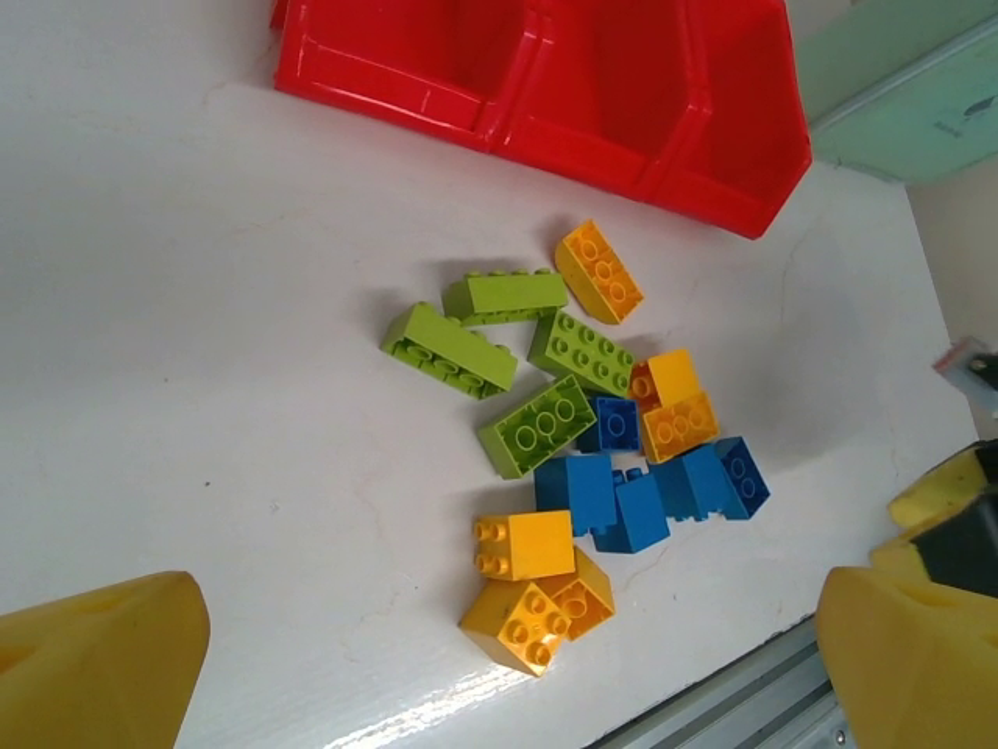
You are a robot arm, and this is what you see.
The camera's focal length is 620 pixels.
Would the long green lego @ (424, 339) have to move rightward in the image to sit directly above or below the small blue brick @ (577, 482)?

yes

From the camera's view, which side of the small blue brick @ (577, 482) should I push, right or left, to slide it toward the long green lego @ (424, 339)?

right

